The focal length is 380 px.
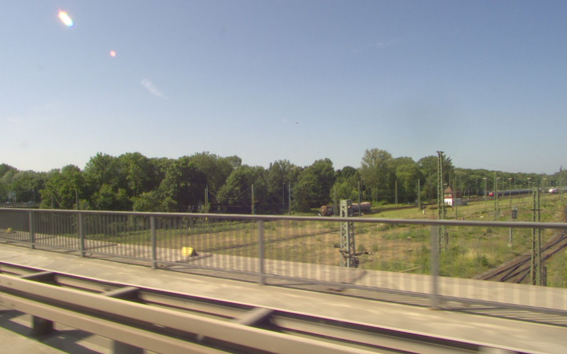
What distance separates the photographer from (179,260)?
7.12 m

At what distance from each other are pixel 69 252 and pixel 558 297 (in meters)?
38.3

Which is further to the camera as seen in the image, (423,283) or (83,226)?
(423,283)

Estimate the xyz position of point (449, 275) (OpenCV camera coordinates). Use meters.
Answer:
(17.45, 10.08, 40.68)

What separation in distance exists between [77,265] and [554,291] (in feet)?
129

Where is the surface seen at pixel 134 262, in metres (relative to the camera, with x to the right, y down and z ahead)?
(-2.99, 1.64, 7.23)

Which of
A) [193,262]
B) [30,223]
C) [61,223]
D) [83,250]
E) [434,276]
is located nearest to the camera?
[193,262]

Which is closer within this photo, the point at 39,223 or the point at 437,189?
the point at 39,223

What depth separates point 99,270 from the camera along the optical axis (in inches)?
254

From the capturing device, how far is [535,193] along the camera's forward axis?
32.3m

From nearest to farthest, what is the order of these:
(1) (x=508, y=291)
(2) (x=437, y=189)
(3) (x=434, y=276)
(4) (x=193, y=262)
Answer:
(4) (x=193, y=262) → (1) (x=508, y=291) → (3) (x=434, y=276) → (2) (x=437, y=189)

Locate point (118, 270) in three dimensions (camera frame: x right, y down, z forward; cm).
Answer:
(-297, 163, 648)

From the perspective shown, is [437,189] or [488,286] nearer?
[488,286]

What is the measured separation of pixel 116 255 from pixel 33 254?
2722mm

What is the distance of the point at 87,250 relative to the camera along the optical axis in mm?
8741

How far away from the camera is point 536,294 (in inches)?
1279

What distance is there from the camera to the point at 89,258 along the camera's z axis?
7.70 metres

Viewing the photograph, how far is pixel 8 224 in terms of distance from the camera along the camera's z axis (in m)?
9.88

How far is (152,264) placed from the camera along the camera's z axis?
704cm

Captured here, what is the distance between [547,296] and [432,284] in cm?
919

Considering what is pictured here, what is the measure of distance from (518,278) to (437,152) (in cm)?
1856

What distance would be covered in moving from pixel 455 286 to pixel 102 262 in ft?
123

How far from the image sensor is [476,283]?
3991cm
